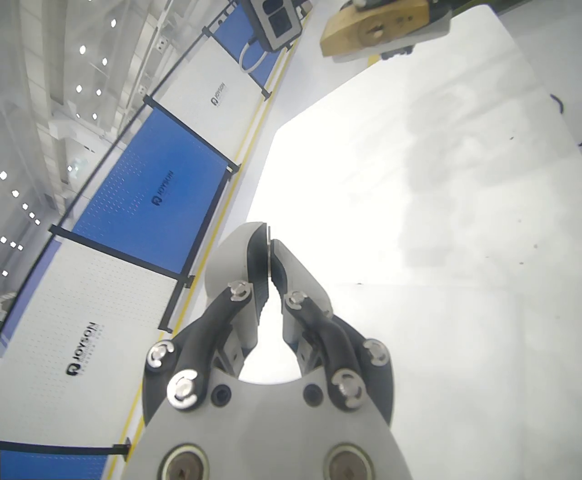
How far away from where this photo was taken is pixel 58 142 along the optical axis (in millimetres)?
3253

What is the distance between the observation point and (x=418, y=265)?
0.855ft

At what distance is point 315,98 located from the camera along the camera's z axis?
2.119 metres

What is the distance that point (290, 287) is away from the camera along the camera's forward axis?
97 mm

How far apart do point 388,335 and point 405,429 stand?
0.089m

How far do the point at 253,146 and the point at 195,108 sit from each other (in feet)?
2.495

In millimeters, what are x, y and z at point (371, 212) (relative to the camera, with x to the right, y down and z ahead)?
(153, -47, 341)

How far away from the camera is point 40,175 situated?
10.790 ft

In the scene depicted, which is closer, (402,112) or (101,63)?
(402,112)

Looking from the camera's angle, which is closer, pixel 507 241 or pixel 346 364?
pixel 346 364

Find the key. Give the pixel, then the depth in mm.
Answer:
[270,256], 117 mm

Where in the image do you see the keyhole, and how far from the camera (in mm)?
(373, 31), 89 mm

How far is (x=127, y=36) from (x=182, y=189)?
11.783 feet

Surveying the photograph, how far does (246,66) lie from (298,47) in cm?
101.5

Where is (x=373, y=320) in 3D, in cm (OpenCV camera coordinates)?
(12.2, 9.7, 26.7)

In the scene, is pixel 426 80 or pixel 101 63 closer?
pixel 426 80

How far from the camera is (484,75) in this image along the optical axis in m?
0.299

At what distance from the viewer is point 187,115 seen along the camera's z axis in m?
2.340

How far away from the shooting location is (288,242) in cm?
45.0
